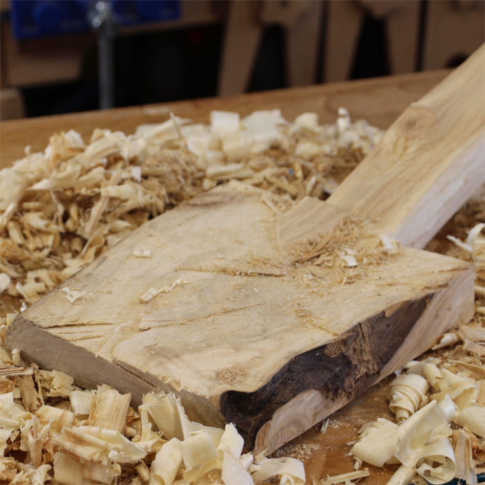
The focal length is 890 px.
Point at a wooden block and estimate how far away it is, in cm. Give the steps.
Location: (255, 306)
Edges: (9, 347), (471, 273)
Size in the image = √((471 - 9)² + (347 - 273)²) = 468 px
Physical size ≈ 23.0 cm
Depth = focal length · physical size / size in the image = 890 · 23.0 / 468 = 43.7 cm
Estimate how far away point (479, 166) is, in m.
0.538
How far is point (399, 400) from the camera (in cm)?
43.3
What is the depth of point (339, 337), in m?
0.413
